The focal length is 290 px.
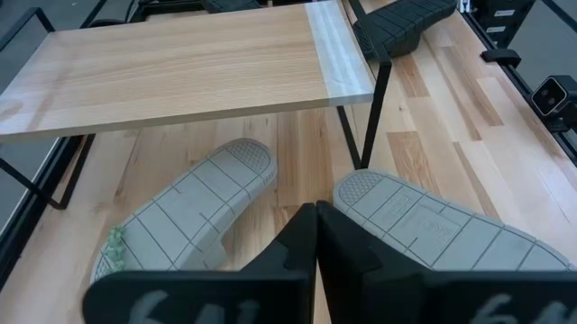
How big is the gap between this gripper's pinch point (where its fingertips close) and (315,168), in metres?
0.294

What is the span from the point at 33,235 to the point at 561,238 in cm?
63.1

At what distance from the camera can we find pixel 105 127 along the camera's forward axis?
0.275 meters

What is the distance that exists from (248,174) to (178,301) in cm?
29.1

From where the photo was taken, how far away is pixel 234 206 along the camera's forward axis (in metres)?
0.305

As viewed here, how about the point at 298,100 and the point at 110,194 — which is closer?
the point at 298,100

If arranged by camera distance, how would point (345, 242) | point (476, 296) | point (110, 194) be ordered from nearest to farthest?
point (476, 296) → point (345, 242) → point (110, 194)

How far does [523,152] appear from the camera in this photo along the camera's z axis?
0.397m

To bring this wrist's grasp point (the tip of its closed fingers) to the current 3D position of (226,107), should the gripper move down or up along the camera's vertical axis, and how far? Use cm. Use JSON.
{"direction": "up", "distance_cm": 7.4}

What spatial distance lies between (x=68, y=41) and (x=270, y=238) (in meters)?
0.366

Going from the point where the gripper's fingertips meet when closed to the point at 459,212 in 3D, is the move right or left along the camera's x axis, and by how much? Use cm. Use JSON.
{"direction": "right", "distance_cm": 15.8}

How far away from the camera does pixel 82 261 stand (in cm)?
34.3

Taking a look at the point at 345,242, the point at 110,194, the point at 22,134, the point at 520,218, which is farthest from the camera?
the point at 110,194

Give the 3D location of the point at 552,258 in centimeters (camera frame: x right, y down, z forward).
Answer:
(21.6, 7.7, 23.8)

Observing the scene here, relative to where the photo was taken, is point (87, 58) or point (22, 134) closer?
point (22, 134)

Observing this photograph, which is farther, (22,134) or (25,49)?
(25,49)

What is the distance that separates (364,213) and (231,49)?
242 millimetres

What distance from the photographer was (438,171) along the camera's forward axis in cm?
38.7

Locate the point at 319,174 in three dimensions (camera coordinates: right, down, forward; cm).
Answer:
(3.9, 1.2, 39.7)

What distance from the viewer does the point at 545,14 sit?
63.5 cm

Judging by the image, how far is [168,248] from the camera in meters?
0.283

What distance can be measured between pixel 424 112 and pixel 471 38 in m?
0.255

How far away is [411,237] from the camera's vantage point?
28.2 centimetres

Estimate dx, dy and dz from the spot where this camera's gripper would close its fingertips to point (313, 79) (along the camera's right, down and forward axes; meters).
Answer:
(0.012, -0.105, 0.184)

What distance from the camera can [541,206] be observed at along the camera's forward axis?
1.135ft

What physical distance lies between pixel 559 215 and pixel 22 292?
622mm

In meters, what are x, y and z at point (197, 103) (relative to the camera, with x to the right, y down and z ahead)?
(-0.091, -0.061, 0.285)
